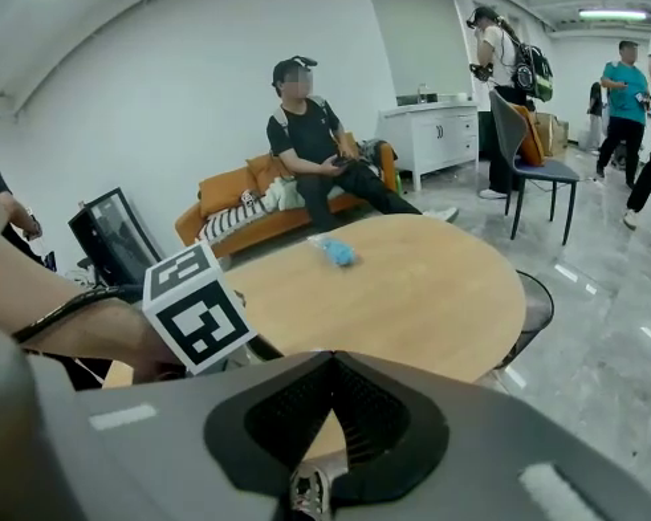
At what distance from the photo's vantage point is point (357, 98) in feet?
5.14

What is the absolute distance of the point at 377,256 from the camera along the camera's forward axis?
0.43 m

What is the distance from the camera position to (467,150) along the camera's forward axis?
163.3 centimetres

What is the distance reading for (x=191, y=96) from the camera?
1218mm

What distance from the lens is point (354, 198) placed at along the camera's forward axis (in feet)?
4.66

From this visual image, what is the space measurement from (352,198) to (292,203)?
0.45 metres

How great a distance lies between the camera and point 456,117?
1.42 metres

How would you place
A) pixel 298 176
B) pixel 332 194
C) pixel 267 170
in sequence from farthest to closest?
pixel 267 170 → pixel 332 194 → pixel 298 176

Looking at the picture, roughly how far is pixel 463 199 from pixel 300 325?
1678mm

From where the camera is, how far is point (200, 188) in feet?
5.03

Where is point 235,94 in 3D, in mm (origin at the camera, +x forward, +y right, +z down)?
(1320, -785, -1398)

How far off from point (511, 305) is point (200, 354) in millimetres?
395

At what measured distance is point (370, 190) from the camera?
48.17 inches

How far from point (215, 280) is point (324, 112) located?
1395 millimetres

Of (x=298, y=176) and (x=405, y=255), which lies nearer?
(x=405, y=255)

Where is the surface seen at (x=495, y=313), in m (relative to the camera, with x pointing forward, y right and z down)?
(0.239, 0.255, 0.082)

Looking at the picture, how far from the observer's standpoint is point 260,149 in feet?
5.31

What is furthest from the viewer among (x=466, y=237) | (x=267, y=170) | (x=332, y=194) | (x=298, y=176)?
(x=267, y=170)

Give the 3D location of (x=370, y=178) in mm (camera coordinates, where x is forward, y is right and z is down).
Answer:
(1220, 292, -538)

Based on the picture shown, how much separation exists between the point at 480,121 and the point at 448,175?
83.6 centimetres

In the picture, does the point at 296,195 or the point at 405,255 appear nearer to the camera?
the point at 405,255

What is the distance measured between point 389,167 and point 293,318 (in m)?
1.40

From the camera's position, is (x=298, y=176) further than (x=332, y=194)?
No
